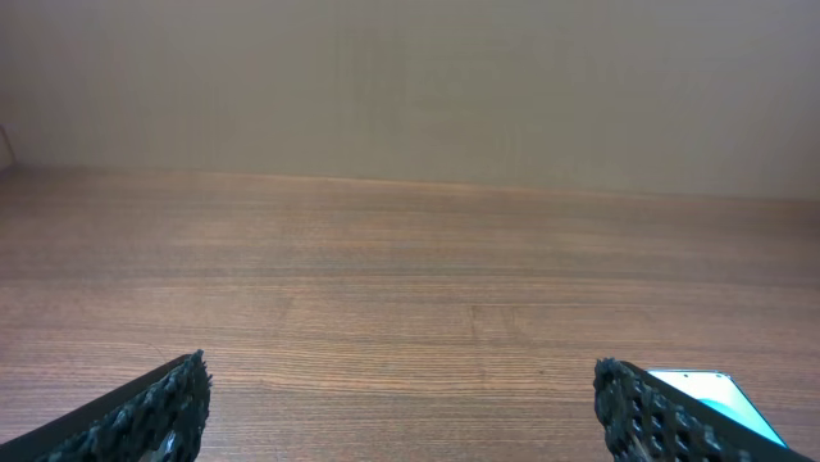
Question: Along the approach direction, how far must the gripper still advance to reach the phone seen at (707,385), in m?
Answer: 0.158 metres

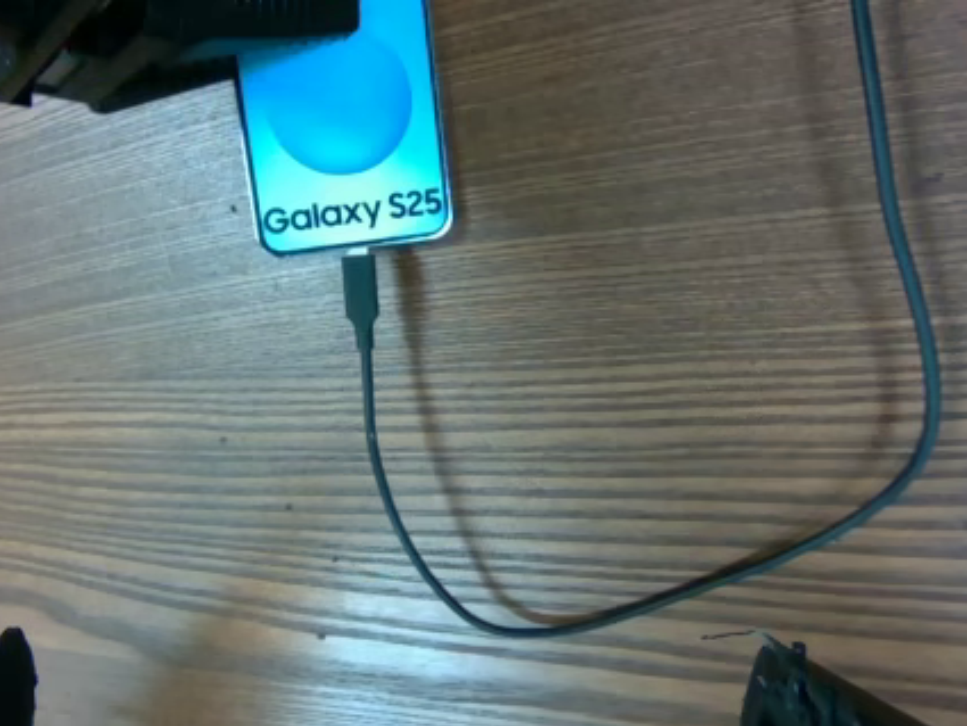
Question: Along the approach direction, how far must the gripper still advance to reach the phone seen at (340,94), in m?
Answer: 0.206 metres

